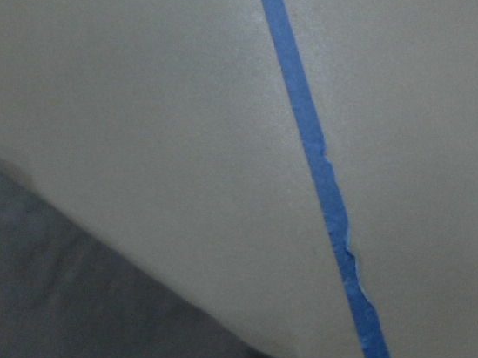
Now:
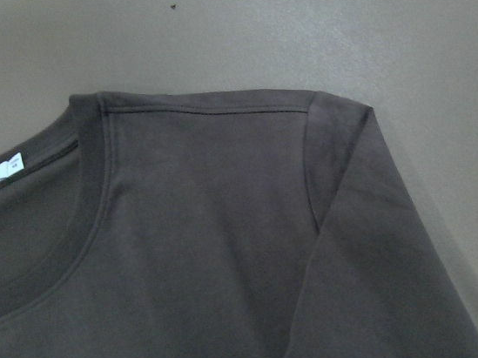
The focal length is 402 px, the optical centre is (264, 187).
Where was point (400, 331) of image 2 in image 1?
out of view
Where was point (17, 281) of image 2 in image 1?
out of view
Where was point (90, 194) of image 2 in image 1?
out of view
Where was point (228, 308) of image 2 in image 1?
out of view
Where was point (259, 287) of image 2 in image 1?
out of view
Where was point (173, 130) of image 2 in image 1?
out of view
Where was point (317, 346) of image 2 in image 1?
out of view
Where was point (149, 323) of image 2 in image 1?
out of view
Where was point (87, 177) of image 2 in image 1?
out of view
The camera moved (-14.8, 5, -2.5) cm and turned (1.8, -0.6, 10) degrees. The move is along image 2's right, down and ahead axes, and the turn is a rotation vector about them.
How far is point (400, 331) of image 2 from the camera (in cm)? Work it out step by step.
In image 1: out of view, so can't triangulate
Depth ≈ 20.2 cm
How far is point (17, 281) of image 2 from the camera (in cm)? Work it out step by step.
In image 1: out of view, so can't triangulate
Depth ≈ 24.3 cm
